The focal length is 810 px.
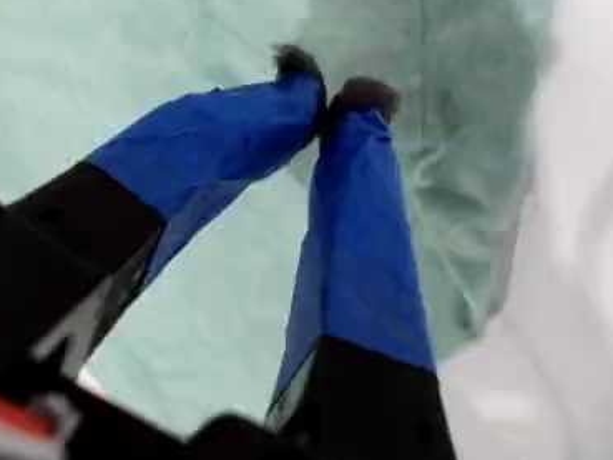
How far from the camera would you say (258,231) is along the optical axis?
32.5 centimetres

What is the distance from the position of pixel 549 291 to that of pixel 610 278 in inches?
0.84

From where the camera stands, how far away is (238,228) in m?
0.330

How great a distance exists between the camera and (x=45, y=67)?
1.150 ft

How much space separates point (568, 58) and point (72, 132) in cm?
20.8

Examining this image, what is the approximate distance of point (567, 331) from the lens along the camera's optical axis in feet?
0.942

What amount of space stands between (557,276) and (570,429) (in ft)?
0.188

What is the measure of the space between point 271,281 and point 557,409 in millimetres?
118

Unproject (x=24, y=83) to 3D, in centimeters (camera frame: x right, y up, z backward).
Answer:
(-12.5, 6.5, -36.2)

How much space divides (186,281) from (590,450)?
0.173 meters

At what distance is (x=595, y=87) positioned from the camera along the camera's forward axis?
254 millimetres

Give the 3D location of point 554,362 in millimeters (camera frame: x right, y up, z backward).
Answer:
(88, -47, -293)

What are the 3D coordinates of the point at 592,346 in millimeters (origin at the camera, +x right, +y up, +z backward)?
(99, -40, -285)

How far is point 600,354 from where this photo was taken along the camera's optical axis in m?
0.284

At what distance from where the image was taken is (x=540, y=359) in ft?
0.966

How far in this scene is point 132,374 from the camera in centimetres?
37.9

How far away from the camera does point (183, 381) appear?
367 mm
